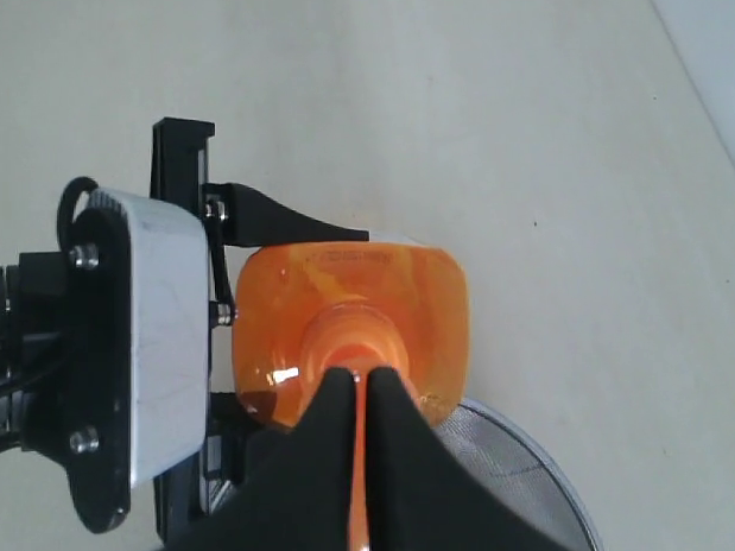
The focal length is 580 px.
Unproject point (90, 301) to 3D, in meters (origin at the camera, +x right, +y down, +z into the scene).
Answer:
(-0.078, 0.007, 0.166)

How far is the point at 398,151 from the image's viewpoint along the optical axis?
0.470 m

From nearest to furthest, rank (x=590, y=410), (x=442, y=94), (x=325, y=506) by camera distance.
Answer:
1. (x=325, y=506)
2. (x=590, y=410)
3. (x=442, y=94)

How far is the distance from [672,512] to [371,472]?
38.0 cm

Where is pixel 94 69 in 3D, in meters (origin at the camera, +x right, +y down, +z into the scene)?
(-0.222, -0.168, 0.474)

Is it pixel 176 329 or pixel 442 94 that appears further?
pixel 442 94

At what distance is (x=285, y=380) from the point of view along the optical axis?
0.213 meters

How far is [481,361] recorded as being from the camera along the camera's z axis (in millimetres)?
416

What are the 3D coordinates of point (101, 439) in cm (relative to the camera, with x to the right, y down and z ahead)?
(-7.1, 4.4, 16.1)

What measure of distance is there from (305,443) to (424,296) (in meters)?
0.131

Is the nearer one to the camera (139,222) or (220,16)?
(139,222)

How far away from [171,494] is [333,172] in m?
0.283

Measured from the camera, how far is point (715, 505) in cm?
39.5

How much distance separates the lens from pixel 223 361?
0.404 metres

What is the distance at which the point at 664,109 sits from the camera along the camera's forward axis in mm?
503

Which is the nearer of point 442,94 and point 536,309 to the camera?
point 536,309

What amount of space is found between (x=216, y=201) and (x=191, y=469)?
0.107 m

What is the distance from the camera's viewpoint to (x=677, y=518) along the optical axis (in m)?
0.390

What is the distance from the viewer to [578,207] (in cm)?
46.4

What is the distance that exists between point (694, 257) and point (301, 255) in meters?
0.369

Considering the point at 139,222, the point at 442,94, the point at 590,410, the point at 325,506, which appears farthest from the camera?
the point at 442,94

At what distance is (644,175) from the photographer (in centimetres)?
47.9

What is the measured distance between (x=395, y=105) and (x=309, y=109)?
0.072 meters
